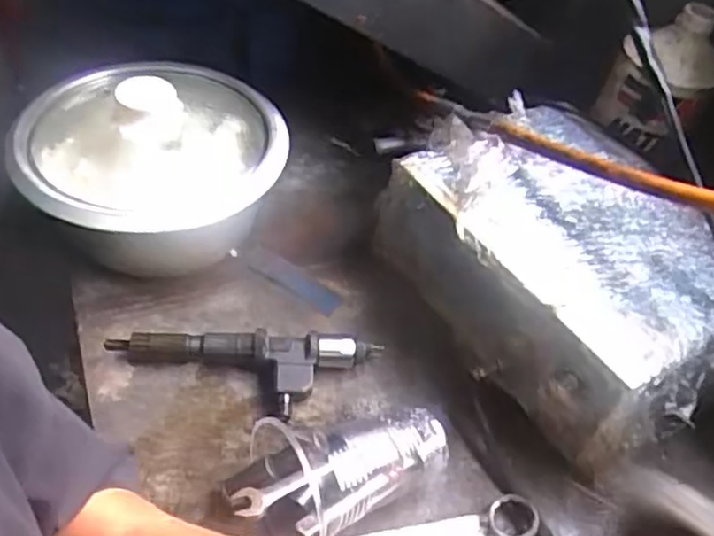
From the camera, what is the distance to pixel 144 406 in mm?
502

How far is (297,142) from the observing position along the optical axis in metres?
0.728

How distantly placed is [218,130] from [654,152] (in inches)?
15.15

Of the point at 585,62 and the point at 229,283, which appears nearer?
the point at 229,283

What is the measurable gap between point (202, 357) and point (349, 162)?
0.292 metres

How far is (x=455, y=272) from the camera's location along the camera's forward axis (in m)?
0.541

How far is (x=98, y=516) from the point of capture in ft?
1.073

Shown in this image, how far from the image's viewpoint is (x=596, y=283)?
47.5 centimetres

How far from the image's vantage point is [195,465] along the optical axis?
47.5 centimetres

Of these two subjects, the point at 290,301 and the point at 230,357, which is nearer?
the point at 230,357

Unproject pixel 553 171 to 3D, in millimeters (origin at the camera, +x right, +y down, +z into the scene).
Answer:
(158, -77, 552)

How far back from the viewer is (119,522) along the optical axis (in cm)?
32.5

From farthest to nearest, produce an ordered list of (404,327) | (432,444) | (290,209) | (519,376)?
1. (290,209)
2. (404,327)
3. (519,376)
4. (432,444)

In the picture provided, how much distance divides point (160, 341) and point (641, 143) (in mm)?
438

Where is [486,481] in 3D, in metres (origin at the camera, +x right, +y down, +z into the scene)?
(0.094, 0.156, 0.495)

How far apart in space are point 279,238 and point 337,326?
0.128 meters

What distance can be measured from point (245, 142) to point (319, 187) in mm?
124

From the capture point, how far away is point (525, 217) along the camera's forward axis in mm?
516

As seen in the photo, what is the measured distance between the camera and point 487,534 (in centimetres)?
45.5

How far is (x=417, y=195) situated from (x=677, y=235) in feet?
0.647

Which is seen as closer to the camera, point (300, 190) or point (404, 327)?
point (404, 327)

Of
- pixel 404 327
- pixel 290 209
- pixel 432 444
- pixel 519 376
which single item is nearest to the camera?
pixel 432 444

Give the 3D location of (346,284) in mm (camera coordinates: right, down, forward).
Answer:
(-10, 15, 610)
